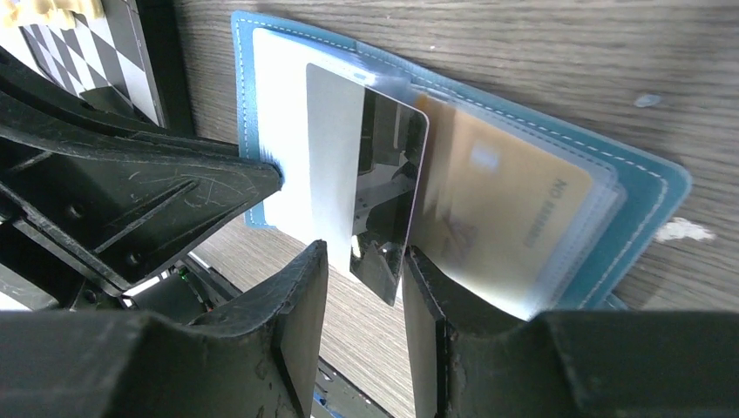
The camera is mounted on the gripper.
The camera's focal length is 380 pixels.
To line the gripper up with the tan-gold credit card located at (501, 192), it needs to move 4.1 cm right.
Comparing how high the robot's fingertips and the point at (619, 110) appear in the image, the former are lower.
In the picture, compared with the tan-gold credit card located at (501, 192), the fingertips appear lower.
